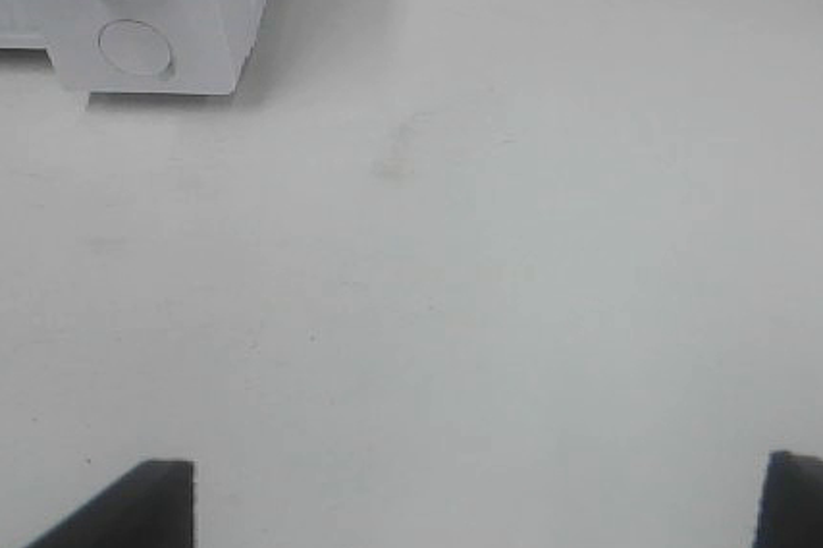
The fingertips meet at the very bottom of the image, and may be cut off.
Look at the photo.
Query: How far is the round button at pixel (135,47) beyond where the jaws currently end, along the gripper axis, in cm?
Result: That'd be 40.0 centimeters.
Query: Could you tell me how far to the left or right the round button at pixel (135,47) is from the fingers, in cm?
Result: 16.3 centimeters to the left, roughly.
